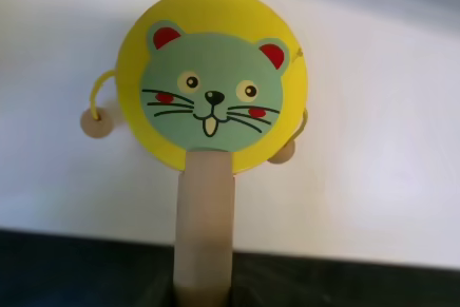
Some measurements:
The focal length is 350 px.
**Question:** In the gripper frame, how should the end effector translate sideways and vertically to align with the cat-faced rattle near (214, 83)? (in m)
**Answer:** 0.003 right / 0.052 up

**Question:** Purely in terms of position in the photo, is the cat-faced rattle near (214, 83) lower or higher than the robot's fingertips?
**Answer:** higher

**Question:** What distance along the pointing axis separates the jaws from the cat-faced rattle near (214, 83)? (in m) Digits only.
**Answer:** 0.019

